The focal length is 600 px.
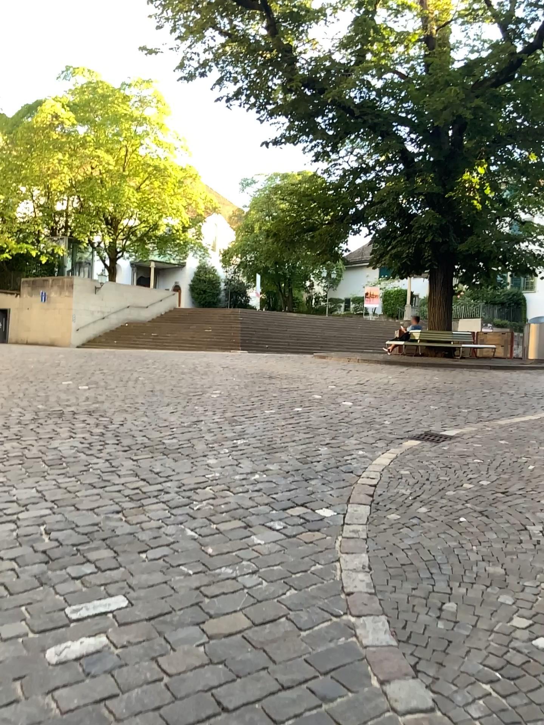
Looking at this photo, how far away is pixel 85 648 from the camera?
234 cm

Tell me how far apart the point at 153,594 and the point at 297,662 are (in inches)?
31.3

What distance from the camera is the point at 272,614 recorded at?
271cm

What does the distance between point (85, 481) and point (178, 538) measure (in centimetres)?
123

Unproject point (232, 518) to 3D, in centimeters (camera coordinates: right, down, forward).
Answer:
(-25, 106, 388)

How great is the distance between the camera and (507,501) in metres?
4.17

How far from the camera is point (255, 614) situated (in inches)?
106

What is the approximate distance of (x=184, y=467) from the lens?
491cm

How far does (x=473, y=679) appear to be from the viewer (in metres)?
2.29

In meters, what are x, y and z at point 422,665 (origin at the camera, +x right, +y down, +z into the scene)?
(0.60, 1.24, 2.40)

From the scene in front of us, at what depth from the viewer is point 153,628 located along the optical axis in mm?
2516

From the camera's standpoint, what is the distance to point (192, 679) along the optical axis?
2213mm

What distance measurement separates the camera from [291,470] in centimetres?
496

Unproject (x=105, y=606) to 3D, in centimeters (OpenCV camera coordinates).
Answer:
(-73, 111, 266)
